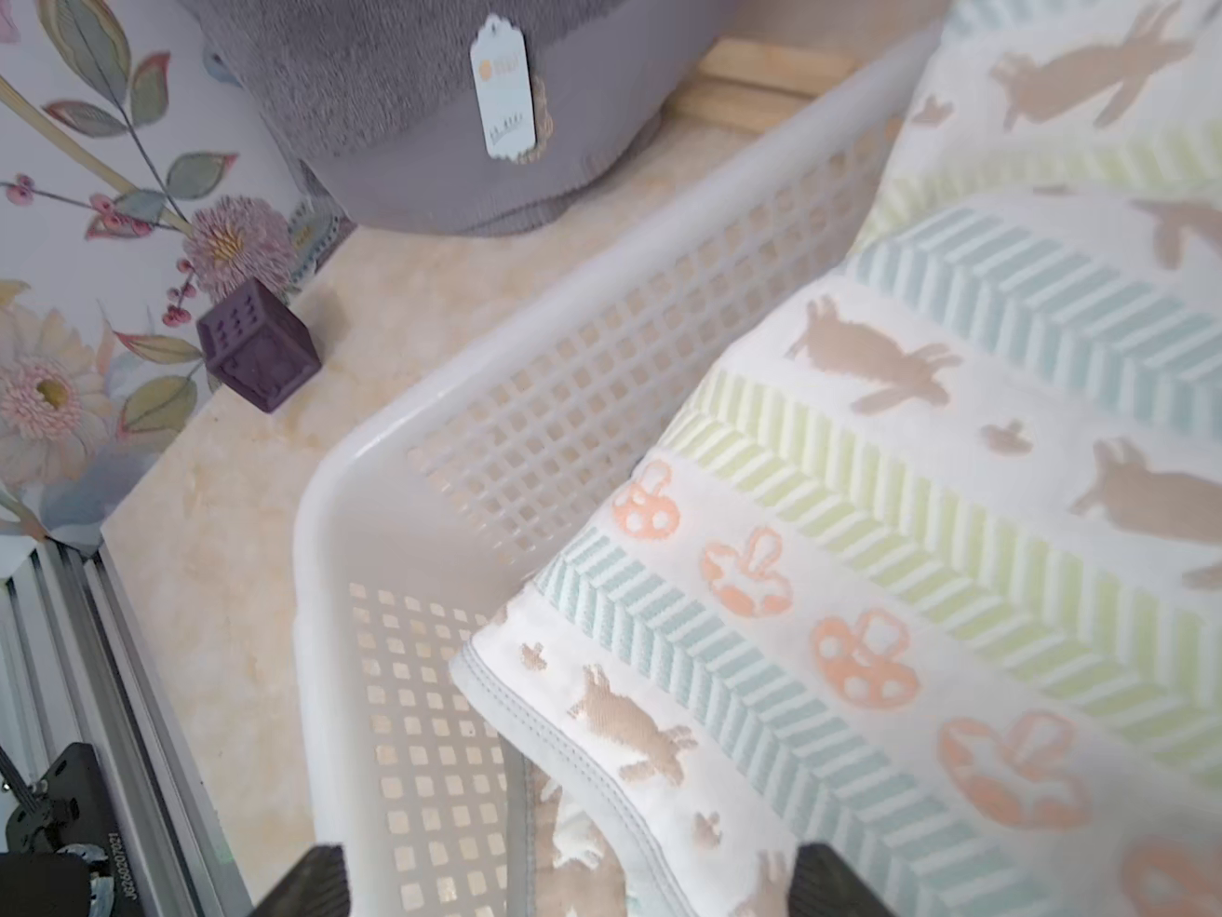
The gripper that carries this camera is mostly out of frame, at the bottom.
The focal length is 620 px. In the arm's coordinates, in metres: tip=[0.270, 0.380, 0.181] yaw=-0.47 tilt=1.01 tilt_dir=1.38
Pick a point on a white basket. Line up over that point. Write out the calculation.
White basket: pixel (465, 482)
Spot straight below the gripper: (700, 894)
Gap right in the picture ≈ -0.089 m
Gap up in the picture ≈ 0.145 m
Picture right, in the arm's axes = (cos(yaw), sin(yaw)) = (cos(-0.47), sin(-0.47)) = (0.892, -0.453)
Picture up, in the arm's axes = (-sin(yaw), cos(yaw)) = (0.453, 0.892)
Move = gap right × picture right + gap up × picture up = -0.089 × (0.892, -0.453) + 0.145 × (0.453, 0.892) = (-0.014, 0.170) m
New position = tip + move = (0.270, 0.380) + (-0.014, 0.170) = (0.256, 0.550) m
Distance to move = √((-0.014)² + 0.170²) = 0.171 m
Lined up before the move (within 0.02 m)? 0.171 ≥ 0.02, so no
